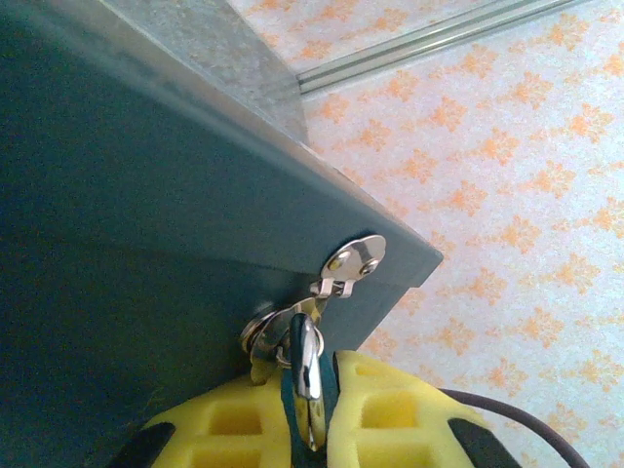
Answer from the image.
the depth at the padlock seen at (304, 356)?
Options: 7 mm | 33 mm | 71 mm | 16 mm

71 mm

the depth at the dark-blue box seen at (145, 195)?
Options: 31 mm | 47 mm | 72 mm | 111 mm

47 mm

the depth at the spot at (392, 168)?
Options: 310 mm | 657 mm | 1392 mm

657 mm

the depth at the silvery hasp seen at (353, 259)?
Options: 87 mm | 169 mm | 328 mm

87 mm

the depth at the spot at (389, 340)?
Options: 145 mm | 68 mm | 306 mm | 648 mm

648 mm

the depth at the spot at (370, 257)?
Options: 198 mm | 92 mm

92 mm

